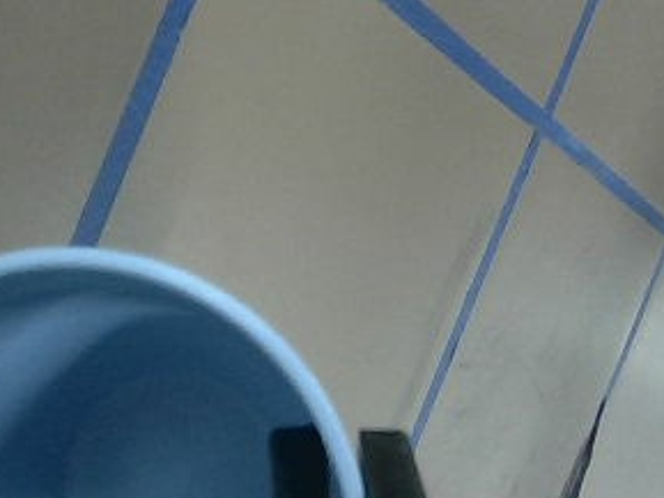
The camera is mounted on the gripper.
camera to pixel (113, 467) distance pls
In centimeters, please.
22.4cm
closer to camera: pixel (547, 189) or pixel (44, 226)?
pixel (44, 226)
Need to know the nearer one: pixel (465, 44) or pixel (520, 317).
pixel (465, 44)
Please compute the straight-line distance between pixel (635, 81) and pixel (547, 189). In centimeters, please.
9.8cm
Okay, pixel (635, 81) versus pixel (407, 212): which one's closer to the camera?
pixel (407, 212)
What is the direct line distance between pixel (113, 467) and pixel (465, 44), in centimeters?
27.4cm
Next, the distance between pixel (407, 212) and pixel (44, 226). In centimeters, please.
19.0cm
